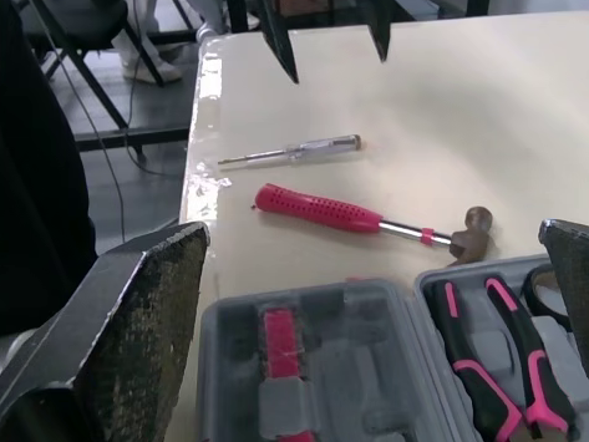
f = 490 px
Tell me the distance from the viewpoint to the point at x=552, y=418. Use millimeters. 220 mm
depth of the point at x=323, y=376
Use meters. 0.263 m
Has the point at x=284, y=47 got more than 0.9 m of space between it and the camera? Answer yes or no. no
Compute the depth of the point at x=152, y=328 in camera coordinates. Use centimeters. 7.4 cm
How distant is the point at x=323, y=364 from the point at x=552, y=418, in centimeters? 11.6 cm
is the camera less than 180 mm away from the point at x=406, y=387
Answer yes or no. no
